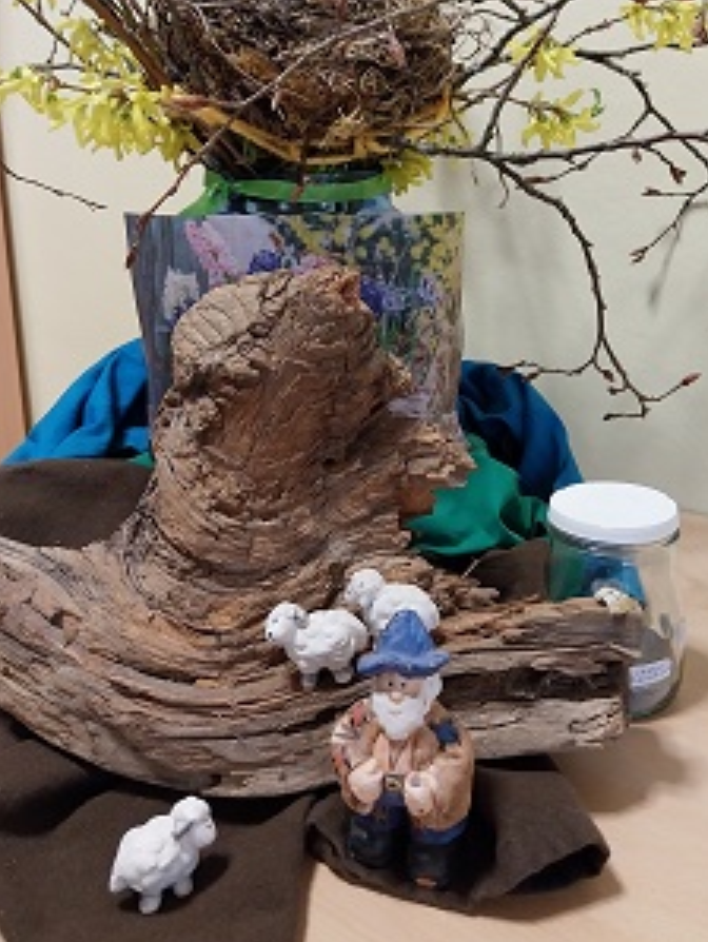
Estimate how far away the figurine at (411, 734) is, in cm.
41.2
